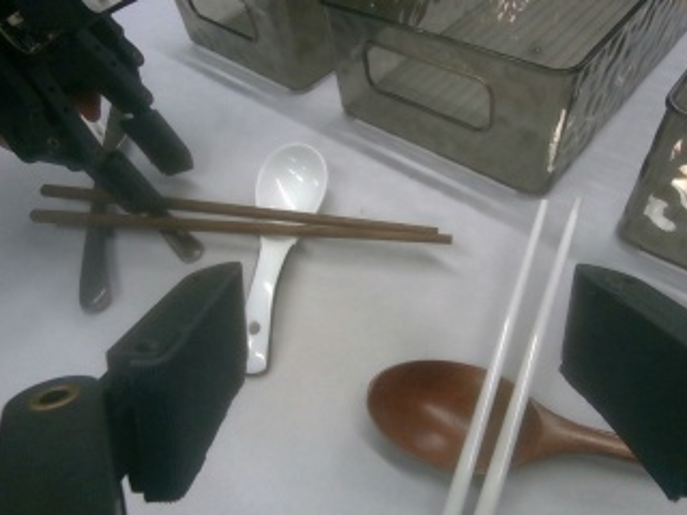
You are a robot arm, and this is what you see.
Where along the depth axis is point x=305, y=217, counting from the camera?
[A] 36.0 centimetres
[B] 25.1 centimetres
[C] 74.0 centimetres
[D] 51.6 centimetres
[B] 25.1 centimetres
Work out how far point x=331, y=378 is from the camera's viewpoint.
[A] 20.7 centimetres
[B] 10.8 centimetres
[A] 20.7 centimetres
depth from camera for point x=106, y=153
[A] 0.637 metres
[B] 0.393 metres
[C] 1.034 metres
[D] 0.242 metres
[D] 0.242 metres
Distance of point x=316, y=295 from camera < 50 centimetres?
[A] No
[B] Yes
[B] Yes
